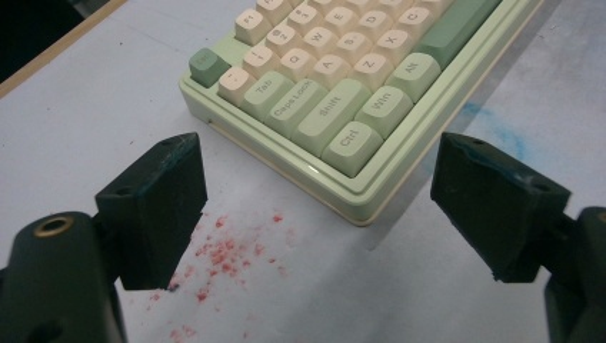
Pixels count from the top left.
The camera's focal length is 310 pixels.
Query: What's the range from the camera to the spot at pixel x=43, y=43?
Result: 129.1 centimetres
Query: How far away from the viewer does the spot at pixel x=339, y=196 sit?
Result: 12.9 centimetres
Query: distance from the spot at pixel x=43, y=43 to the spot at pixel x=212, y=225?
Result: 163.6 centimetres
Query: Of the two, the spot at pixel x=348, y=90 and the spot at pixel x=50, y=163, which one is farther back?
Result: The spot at pixel x=50, y=163
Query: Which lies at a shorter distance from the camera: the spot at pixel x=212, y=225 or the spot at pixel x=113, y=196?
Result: The spot at pixel x=113, y=196
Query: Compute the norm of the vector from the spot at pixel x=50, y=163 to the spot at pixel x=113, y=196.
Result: 22.0 centimetres
